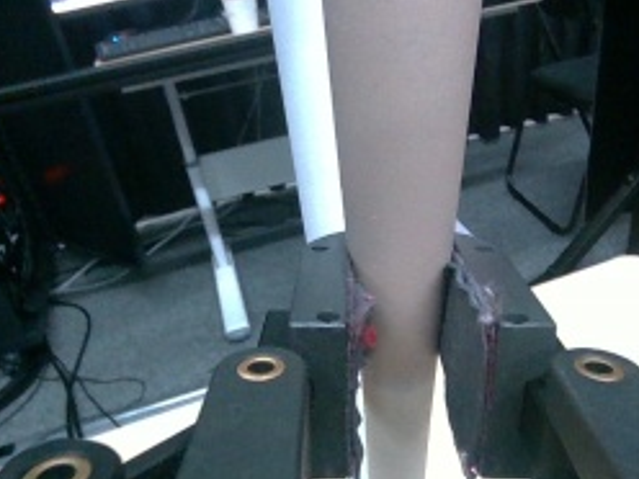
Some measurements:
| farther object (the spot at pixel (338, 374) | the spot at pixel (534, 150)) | The spot at pixel (534, 150). |
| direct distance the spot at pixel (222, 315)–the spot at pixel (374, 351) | 137.8 cm. |
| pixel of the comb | Not in this picture. |
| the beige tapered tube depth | 7.6 cm. |
